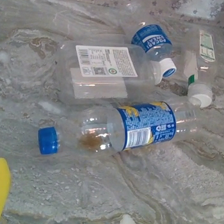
Is the white-capped bottle at (201, 68) found on the right side of the jaws from the camera's view? (Y/N)

Y

Distance of the small blue bottle at (152, 43) from the gripper fingertips?

350mm

What lateral offset do the fingertips have to make up to be aligned with the blue-labelled bottle at (128, 127)?

left by 3mm

Estimate the camera's range to the white-capped bottle at (201, 68).

446mm

